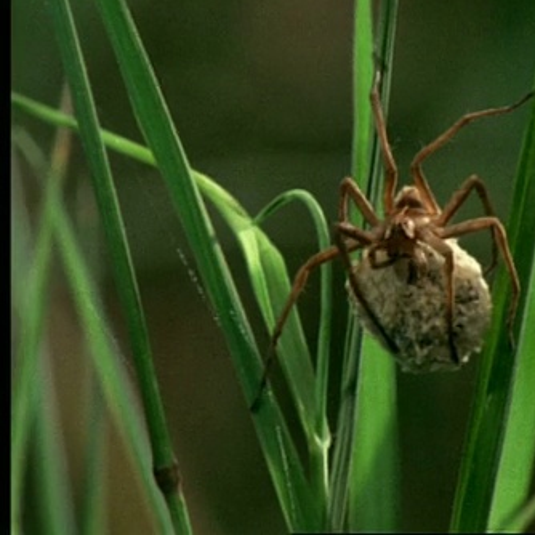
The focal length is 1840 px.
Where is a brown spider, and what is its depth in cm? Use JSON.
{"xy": [414, 263], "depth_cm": 18.6}
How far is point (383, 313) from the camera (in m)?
0.18
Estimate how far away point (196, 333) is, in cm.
21.2
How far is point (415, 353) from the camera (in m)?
0.18
